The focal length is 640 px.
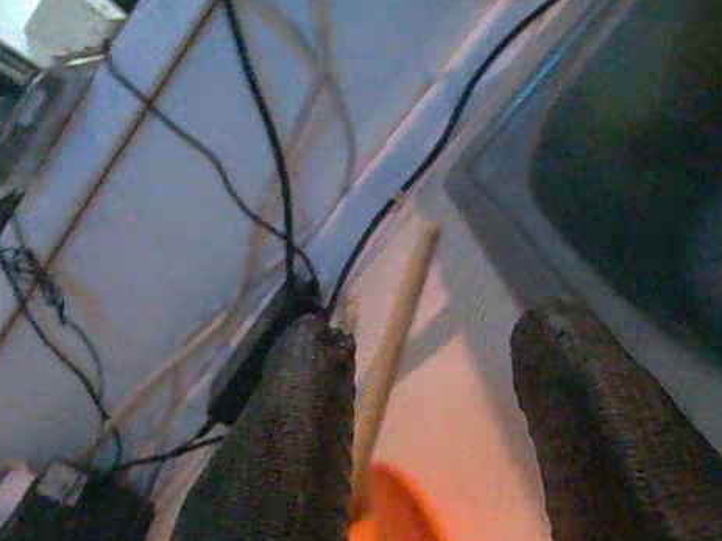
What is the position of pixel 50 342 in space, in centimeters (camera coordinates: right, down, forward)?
(-26.5, 6.2, 54.9)

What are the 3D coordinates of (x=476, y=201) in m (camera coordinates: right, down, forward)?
(0.071, -0.042, 0.387)

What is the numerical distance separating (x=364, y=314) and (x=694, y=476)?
37.6cm

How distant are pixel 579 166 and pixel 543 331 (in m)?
0.31

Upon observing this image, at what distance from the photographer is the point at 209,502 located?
0.212 ft

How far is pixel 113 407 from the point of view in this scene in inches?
22.79

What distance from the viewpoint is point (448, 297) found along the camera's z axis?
34.7 centimetres

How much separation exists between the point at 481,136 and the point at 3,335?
42.8 cm

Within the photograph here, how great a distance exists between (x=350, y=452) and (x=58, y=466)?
565 mm

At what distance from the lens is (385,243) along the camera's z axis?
478 millimetres

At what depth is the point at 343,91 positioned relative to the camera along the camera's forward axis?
18.75 inches

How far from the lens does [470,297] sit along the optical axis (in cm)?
32.6

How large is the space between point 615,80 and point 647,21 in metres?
0.04

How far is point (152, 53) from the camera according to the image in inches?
17.75

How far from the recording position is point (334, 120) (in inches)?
19.10

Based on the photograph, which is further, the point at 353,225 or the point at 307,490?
the point at 353,225

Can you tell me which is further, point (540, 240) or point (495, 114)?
point (495, 114)

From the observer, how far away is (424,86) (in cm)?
48.4

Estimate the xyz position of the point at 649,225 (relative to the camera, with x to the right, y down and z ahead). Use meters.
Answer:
(0.176, -0.027, 0.376)

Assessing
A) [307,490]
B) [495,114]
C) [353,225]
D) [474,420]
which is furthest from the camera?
[353,225]

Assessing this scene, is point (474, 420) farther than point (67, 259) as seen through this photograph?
No

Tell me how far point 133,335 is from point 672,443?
1.763ft

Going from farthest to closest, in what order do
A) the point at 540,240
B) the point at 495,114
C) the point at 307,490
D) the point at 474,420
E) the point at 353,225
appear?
the point at 353,225
the point at 495,114
the point at 540,240
the point at 474,420
the point at 307,490
